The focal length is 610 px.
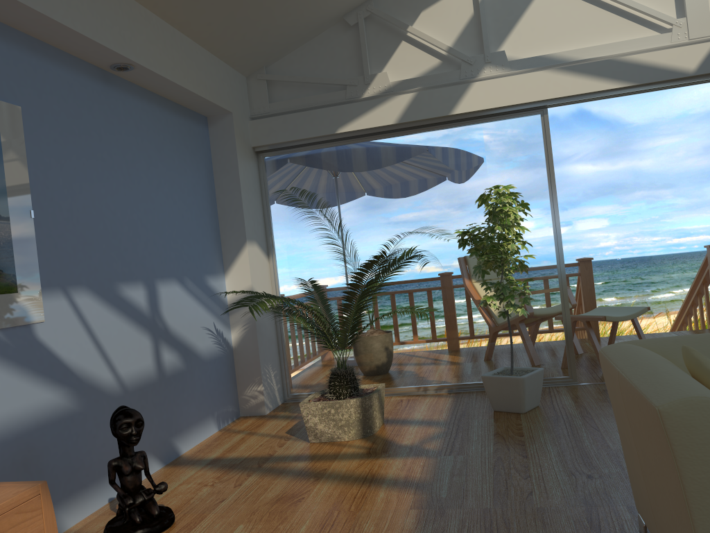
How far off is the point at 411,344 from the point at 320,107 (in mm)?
1926

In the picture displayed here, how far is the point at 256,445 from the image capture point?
3.67m

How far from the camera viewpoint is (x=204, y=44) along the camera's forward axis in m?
4.05

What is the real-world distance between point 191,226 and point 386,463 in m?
2.02

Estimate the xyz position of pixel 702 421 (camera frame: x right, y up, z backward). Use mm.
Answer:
(741, -330, -1311)

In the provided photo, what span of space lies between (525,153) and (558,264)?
83 centimetres

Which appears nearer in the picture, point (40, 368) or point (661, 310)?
point (40, 368)

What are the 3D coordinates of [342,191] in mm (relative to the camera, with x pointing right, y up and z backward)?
(-93, 577, -4714)

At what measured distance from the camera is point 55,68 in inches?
115

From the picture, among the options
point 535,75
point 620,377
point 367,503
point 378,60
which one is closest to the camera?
point 620,377

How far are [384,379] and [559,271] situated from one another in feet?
4.96

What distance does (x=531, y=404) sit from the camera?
3780mm

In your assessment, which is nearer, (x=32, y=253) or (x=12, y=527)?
(x=12, y=527)

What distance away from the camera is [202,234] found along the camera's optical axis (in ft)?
13.8

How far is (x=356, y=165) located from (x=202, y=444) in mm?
2274

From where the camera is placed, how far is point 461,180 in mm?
4515

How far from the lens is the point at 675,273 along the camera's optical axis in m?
10.1

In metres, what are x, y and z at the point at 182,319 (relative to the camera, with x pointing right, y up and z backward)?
(-1.08, -0.33, -3.83)

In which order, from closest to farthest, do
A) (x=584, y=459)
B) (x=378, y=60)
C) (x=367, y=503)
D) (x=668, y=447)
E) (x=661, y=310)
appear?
(x=668, y=447) < (x=367, y=503) < (x=584, y=459) < (x=378, y=60) < (x=661, y=310)

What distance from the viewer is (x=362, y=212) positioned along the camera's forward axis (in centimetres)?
468

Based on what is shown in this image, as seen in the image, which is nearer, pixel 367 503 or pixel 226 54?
pixel 367 503

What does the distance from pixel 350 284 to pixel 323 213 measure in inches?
57.4

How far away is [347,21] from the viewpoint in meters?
4.59
